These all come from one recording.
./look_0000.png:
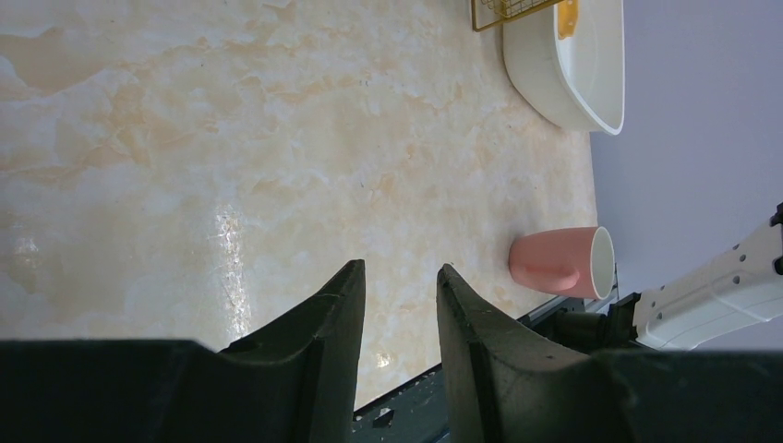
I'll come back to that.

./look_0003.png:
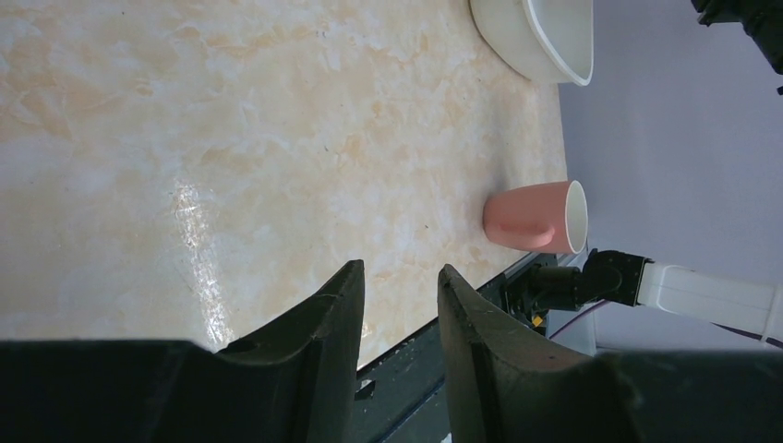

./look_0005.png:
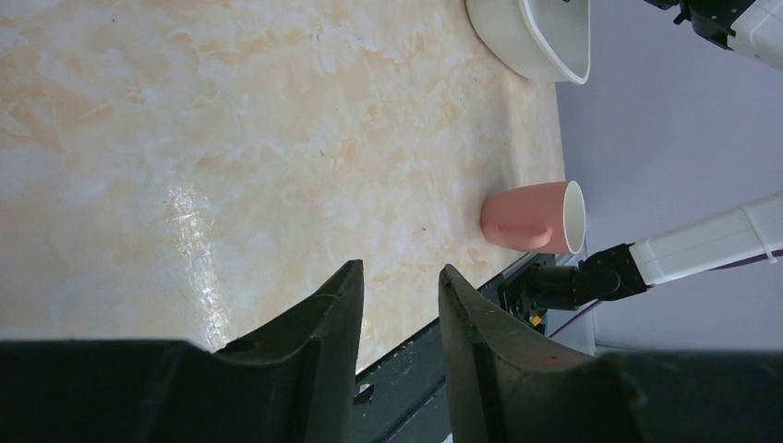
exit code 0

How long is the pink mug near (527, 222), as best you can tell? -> 0.122 m
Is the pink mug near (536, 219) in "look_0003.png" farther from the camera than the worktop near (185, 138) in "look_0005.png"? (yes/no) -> Yes
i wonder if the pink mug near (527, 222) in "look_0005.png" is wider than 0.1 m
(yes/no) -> No
